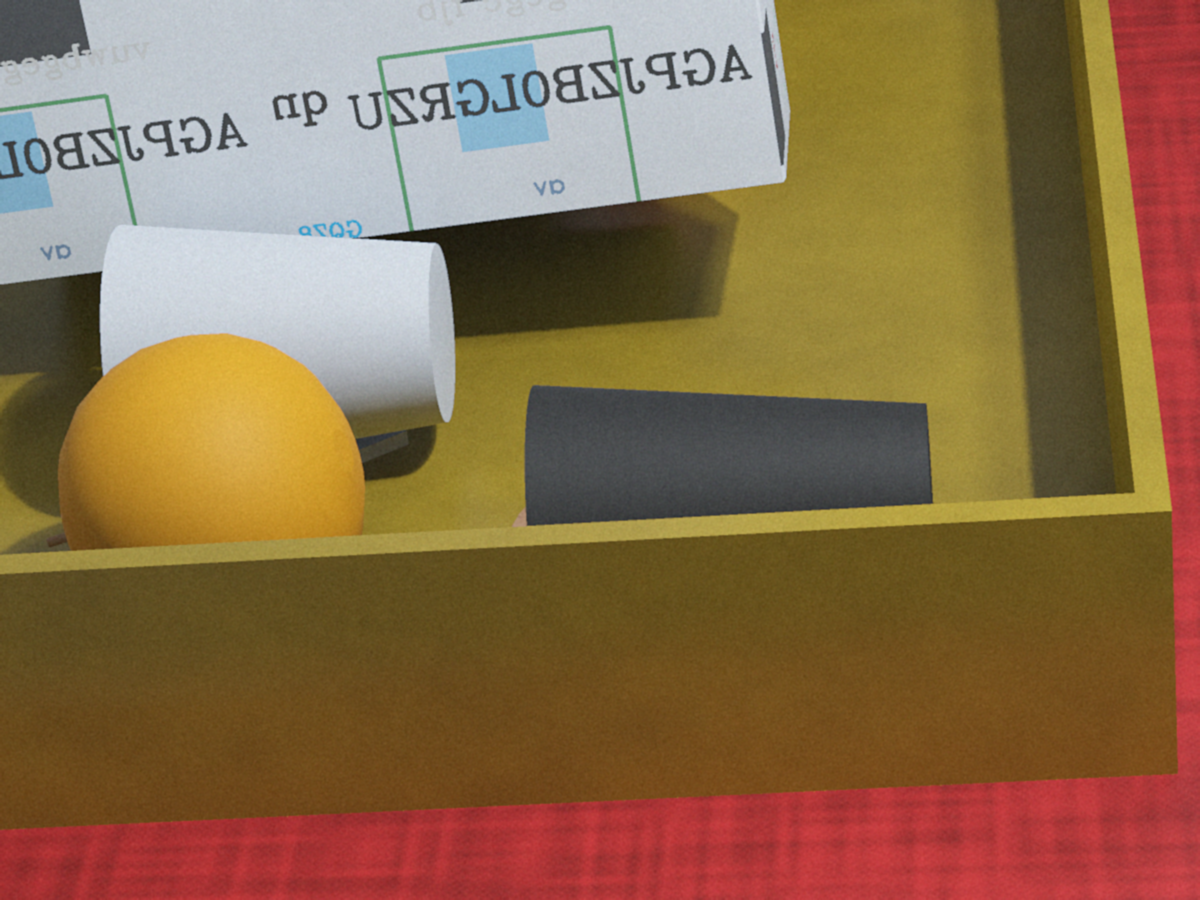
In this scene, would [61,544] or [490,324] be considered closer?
[61,544]

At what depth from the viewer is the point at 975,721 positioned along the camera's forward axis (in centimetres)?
90.3

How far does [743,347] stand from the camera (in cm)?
107.5

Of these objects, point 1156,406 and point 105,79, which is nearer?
point 1156,406

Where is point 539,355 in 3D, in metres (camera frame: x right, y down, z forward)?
(-0.017, -0.026, 1.082)

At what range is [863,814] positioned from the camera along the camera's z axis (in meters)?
0.908

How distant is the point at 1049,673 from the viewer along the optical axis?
89.4 cm

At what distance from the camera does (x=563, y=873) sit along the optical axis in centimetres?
90.1

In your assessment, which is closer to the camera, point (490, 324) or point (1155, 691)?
point (1155, 691)

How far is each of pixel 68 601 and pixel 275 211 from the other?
0.188 metres

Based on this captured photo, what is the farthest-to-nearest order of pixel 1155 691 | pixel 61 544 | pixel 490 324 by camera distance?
pixel 490 324 > pixel 61 544 > pixel 1155 691

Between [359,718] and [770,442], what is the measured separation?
0.117 m

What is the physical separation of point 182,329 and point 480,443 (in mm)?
92

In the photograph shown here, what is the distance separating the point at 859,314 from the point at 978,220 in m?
0.058

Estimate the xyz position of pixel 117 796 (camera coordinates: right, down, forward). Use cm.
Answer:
(-11.5, 8.2, 92.8)

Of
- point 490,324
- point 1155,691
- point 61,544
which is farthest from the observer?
point 490,324

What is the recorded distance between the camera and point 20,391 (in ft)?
3.590

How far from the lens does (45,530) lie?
1035 millimetres

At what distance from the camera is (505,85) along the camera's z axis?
1.033 metres

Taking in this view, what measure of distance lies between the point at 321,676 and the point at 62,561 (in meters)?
0.065

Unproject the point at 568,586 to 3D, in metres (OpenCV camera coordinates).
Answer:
(-0.007, 0.031, 0.887)

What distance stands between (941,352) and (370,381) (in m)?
0.162

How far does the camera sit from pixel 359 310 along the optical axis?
3.301ft
